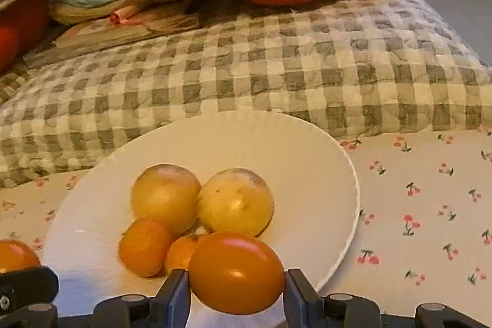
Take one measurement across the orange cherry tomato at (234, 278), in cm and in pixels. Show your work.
Actual span ~ 2.8 cm
Edge pixels: (225, 313), (247, 235)
Span in pixels = sqrt((247 - 225)**2 + (313 - 235)**2) = 81 px
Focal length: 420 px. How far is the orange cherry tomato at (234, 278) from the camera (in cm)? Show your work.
Distance = focal length * actual span / span in pixels = 420 * 2.8 / 81 = 14.5 cm
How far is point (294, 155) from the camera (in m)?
0.298
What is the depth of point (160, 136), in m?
0.347
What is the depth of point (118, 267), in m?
0.277
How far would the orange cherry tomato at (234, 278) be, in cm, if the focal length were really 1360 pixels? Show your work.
Distance = focal length * actual span / span in pixels = 1360 * 2.8 / 81 = 47.0 cm
